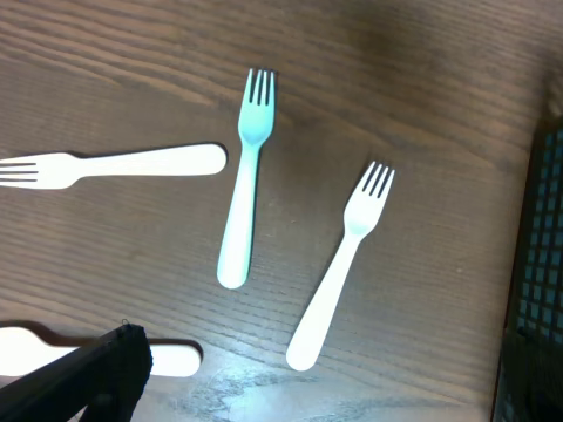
- Checking: how far is the point at (468, 179) from my camera right now?
A. 280mm
B. 140mm
- A.
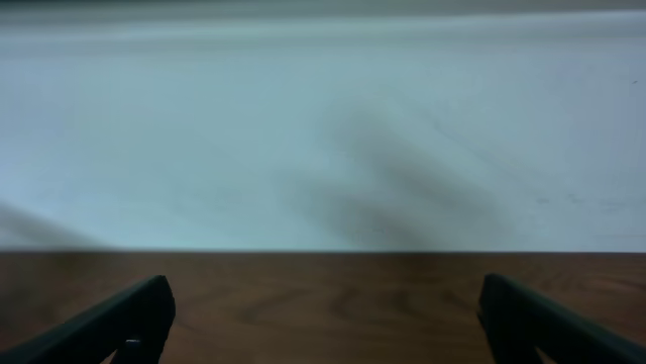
- Checking: how far is the point at (497, 23) from my camera right now?
A. 134mm
B. 278mm
- B.
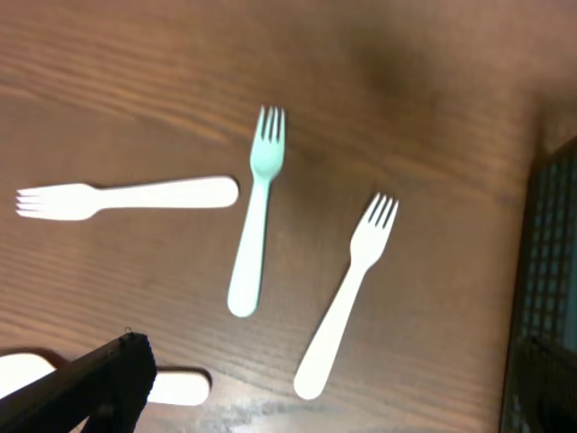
- Checking: how far is the point at (227, 60) from my camera right now?
A. 330mm
B. 152mm
- A.
